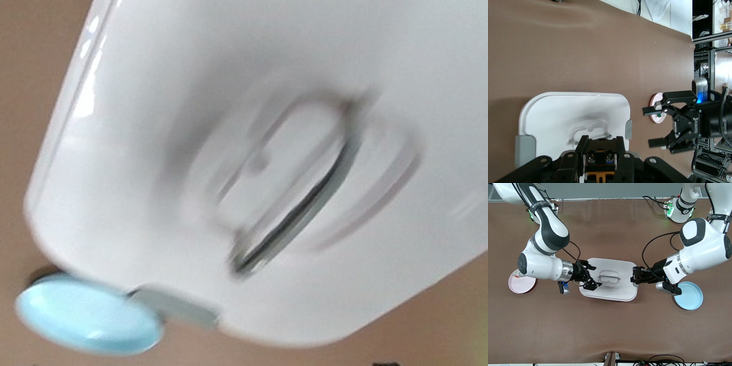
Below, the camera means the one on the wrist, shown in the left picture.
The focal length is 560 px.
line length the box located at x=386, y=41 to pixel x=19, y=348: 802 millimetres
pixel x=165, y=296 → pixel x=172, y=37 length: 201 millimetres
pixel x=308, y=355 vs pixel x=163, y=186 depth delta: 452 millimetres
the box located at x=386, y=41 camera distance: 215 millimetres
